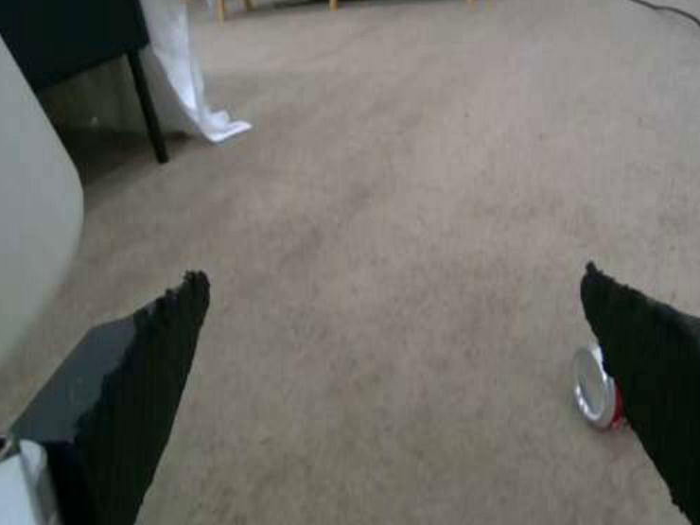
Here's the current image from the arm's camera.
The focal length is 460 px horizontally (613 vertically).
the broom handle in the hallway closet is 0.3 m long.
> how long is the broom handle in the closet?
0.3 m
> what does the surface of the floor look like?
beige carpet with darker, blotchy patches
> What's the depth of point 210,504 in this frame?
Around 39.8 centimeters.
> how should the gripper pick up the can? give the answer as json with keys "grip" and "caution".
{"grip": "close gently around the sides", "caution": "thin metal can dent, and it may roll or spill if it isn't empty"}
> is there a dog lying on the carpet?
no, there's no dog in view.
> Can you tell how far point 323,395 is from the camera?
Around 46.6 centimeters.
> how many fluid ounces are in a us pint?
16 fluid ounces
> Depth estimate for the can seen at 596,395, please.
Around 36.9 centimeters.
> How far away from the viewer does point 443,498 sit?
Around 36.1 centimeters.
